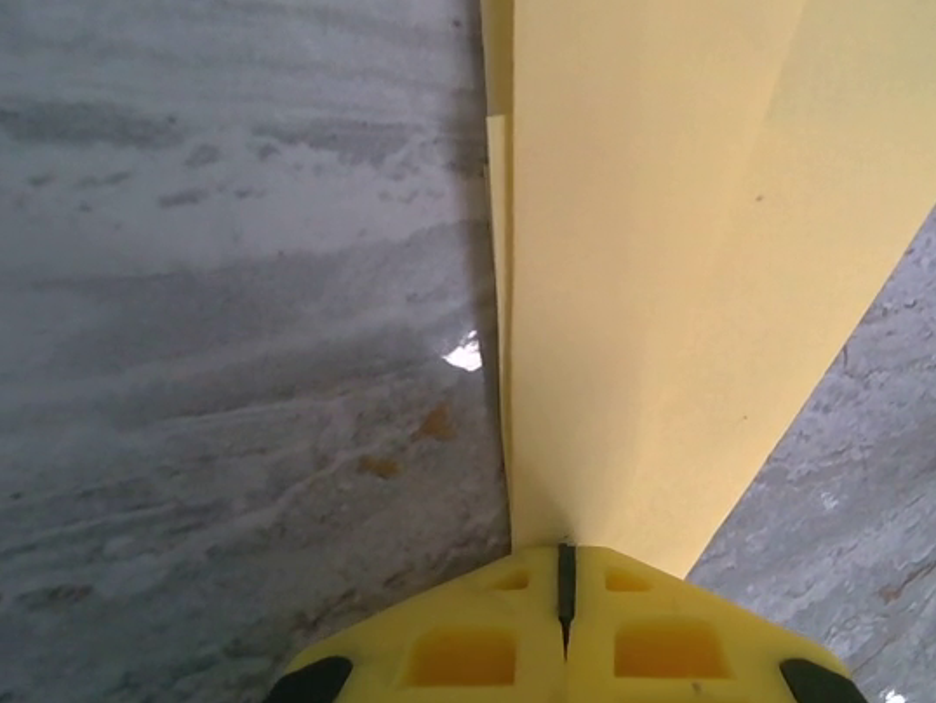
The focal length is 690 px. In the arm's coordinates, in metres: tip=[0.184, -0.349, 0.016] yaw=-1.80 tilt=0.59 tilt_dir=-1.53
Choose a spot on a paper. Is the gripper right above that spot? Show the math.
Paper: pixel (721, 227)
Spot straight below the gripper: (551, 575)
Gap right in the picture: about 0.025 m
Gap up in the picture: about 0.047 m
Picture right, in the arm's axes = (cos(yaw), sin(yaw)) = (cos(-1.80), sin(-1.80)) = (-0.227, -0.974)
Picture up, in the arm's axes = (-sin(yaw), cos(yaw)) = (0.974, -0.227)
Move = gap right * picture right + gap up * picture up = 0.025 * (-0.227, -0.974) + 0.047 * (0.974, -0.227) = (0.040, -0.035) m
Target = tip + move = (0.184, -0.349) + (0.040, -0.035) = (0.224, -0.384) m
Length of the move = sqrt(0.040^2 + (-0.035)^2) = 0.053 m
Lined up (within 0.02 m)? 0.053 >= 0.02, so no
